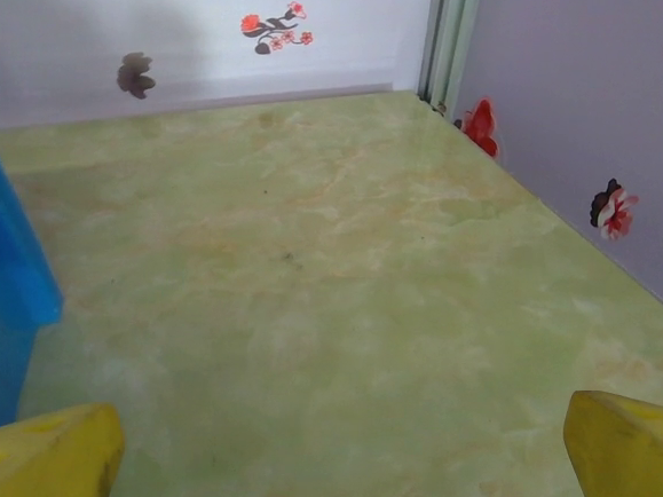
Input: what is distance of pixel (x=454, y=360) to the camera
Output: 21.0 cm
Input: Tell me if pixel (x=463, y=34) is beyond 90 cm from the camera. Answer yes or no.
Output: No
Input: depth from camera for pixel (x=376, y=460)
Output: 17.3 cm
